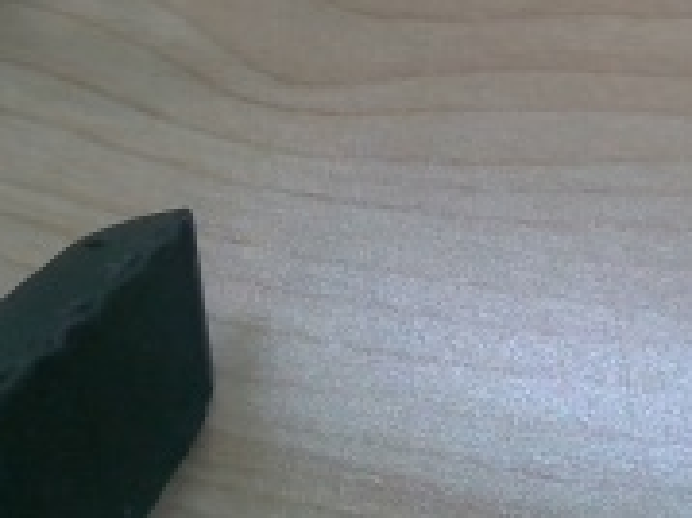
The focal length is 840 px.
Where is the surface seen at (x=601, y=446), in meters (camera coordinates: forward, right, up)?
(0.096, 0.030, -0.022)

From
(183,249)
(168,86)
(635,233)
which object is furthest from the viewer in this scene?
(168,86)

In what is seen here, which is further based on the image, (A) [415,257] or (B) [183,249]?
(A) [415,257]

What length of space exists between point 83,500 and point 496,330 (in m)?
0.05

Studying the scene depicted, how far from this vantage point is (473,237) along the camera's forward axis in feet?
0.36

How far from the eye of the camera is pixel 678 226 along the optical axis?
0.10 meters

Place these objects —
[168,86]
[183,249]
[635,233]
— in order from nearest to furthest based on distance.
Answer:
[183,249] < [635,233] < [168,86]

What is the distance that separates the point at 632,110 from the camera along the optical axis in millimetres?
112

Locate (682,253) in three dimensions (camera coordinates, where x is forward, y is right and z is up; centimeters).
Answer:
(10.2, 4.3, 0.1)

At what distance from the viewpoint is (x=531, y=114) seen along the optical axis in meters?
0.11

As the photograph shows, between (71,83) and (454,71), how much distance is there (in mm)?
55

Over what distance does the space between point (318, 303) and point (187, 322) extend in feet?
0.09

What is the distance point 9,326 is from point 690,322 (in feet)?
0.24

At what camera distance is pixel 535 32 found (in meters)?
0.12

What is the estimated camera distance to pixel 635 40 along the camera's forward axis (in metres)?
0.12

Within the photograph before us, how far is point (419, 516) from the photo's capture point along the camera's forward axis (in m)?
0.10

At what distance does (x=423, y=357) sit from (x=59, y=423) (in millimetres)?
47

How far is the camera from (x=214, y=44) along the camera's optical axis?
0.419 ft

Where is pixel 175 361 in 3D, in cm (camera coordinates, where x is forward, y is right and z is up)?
(8.3, -1.5, -0.9)

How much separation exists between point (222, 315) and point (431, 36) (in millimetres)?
49

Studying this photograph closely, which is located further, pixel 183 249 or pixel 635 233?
pixel 635 233

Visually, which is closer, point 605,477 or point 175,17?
point 605,477

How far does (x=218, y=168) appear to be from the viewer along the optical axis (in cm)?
11.9
